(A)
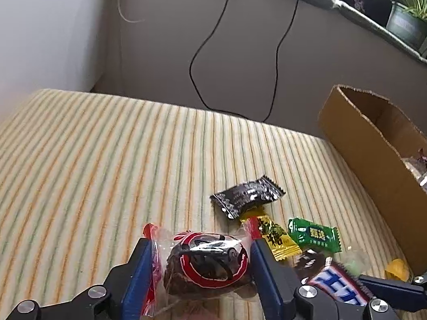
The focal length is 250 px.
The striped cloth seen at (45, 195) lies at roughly 149 mm from the camera.
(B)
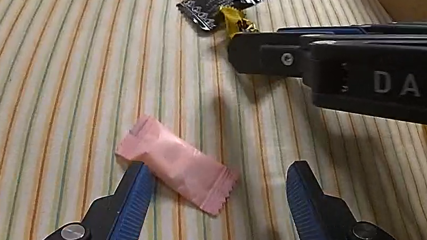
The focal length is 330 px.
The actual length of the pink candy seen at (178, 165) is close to 48 mm.
